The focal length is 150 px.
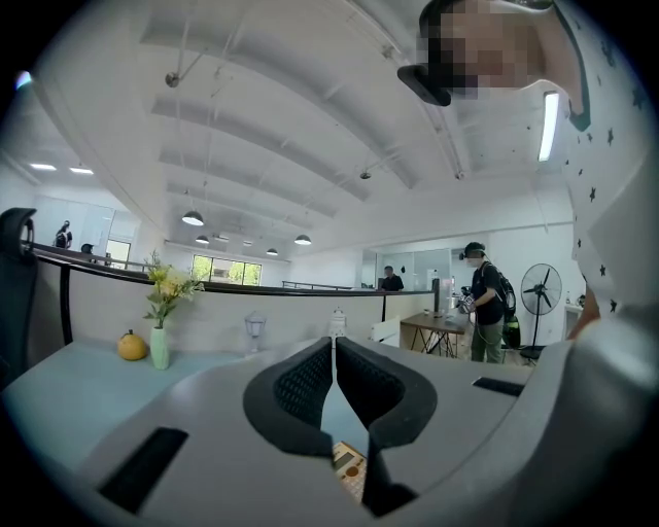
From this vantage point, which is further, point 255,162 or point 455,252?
point 455,252

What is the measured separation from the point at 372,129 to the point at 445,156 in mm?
1374

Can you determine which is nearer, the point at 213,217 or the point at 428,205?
the point at 428,205

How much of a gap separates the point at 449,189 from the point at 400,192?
1.27 meters

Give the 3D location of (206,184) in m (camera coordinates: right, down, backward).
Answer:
(-3.168, -1.996, -3.087)

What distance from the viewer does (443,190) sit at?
292.0 centimetres

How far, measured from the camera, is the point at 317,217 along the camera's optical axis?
17.474 feet

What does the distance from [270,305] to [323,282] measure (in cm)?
441.2

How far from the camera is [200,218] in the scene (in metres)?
2.71

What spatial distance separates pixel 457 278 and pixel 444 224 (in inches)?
83.27

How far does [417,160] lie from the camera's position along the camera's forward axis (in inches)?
101.67

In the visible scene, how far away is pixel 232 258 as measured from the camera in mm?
4375

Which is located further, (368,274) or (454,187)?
(368,274)

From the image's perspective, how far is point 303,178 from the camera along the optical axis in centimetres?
362.9

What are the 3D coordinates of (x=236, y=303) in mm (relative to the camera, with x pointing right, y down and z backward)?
(-364, 156, -536)

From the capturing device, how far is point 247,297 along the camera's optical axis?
0.57 metres

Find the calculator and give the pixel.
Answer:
(350,468)

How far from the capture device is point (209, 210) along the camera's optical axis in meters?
4.33
